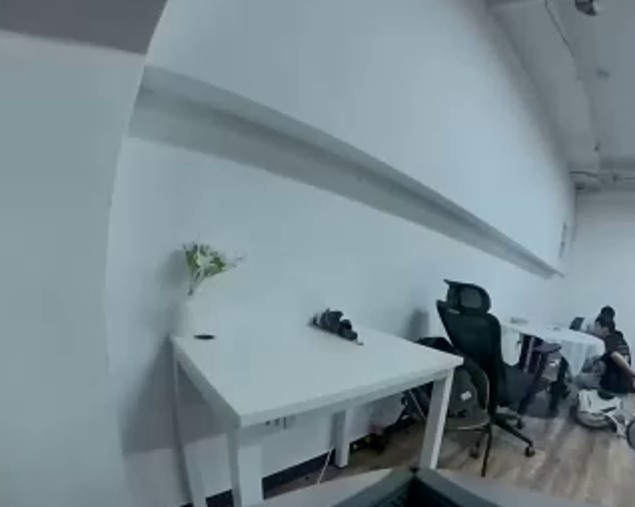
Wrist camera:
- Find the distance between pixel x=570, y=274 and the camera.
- Around 3.60 m.
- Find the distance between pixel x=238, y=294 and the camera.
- Around 1.09 m.
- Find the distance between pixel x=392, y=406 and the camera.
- Around 1.58 m.
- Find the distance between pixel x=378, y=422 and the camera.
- Around 1.51 m.
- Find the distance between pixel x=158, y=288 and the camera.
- Around 0.94 m.
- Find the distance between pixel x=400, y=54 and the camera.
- Around 1.27 m.
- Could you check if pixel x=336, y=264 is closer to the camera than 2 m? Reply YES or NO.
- YES
